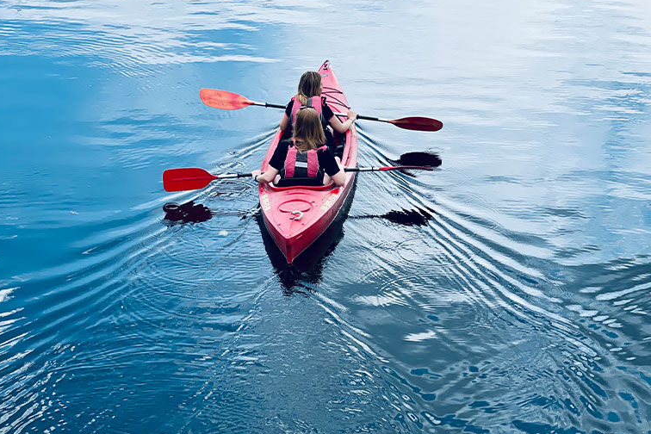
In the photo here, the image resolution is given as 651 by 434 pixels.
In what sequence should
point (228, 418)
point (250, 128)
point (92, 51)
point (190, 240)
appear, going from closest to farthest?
point (228, 418), point (190, 240), point (250, 128), point (92, 51)

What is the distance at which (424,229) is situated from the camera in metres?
8.34

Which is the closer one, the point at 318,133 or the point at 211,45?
the point at 318,133

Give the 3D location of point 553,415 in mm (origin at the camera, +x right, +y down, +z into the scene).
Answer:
(1859, 1620, 5312)

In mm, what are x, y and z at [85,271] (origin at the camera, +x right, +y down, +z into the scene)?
(-2653, 604, 7172)

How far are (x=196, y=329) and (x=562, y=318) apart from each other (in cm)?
363

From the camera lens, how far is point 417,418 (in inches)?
207

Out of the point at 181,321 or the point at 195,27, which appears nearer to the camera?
the point at 181,321

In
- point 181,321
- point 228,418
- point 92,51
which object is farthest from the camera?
point 92,51

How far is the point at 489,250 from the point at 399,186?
7.48 ft

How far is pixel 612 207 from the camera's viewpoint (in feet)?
30.8

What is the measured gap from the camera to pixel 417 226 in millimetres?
8434

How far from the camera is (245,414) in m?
5.24

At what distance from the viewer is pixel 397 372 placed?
227 inches

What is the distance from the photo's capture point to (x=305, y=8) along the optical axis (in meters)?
20.4

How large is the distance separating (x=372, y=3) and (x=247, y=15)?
4195 mm

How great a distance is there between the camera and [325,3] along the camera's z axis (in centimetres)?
2093

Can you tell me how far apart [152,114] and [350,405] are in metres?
8.89

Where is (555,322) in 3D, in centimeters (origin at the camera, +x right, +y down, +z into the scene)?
(228, 104, 643)

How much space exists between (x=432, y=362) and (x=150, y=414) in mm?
2504

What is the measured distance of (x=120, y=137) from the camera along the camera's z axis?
11552 millimetres

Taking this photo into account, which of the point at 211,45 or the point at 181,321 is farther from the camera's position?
the point at 211,45

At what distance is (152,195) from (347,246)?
310 centimetres
